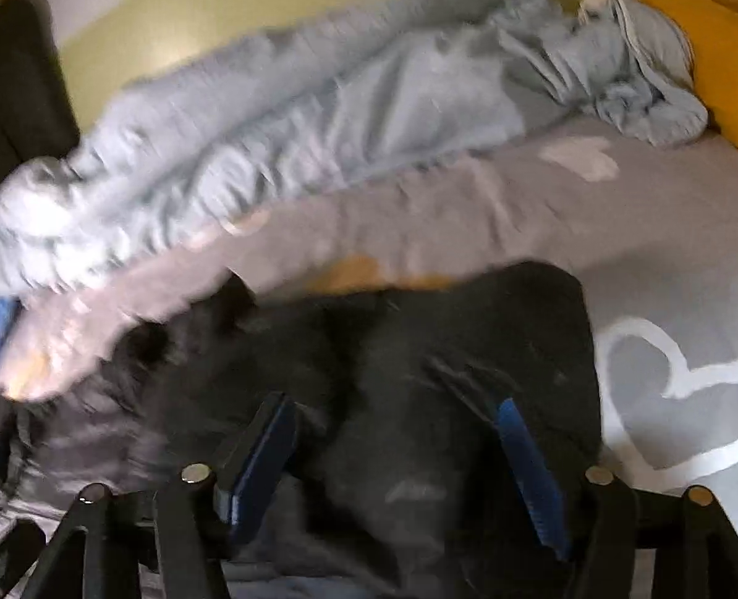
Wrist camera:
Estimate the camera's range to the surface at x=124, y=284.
52.3 centimeters, roughly.
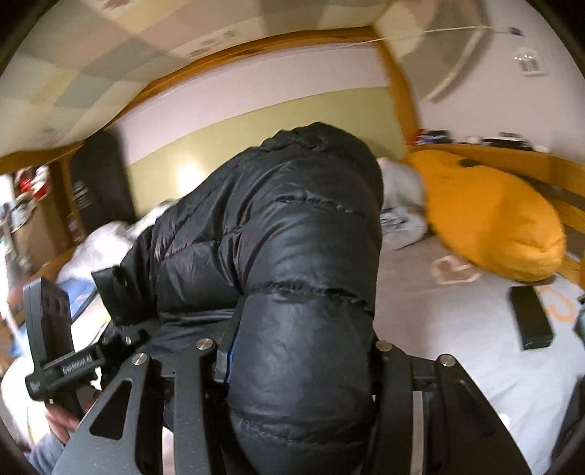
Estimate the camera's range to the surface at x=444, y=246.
51.7 centimeters, roughly.
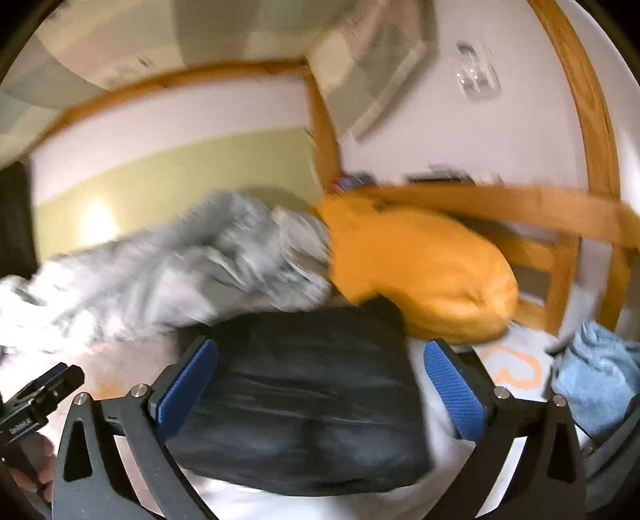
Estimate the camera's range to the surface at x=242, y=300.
66.0 centimeters, roughly.
